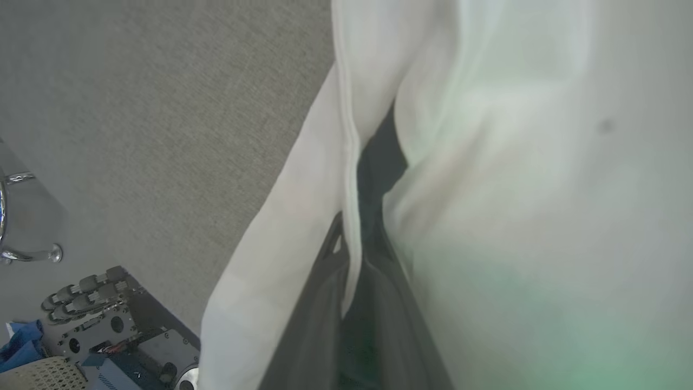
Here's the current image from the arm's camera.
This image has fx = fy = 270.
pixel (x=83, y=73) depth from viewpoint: 14.3 cm
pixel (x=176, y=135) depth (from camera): 12.9 cm
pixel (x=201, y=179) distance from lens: 12.8 cm
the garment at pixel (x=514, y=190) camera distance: 10.2 cm
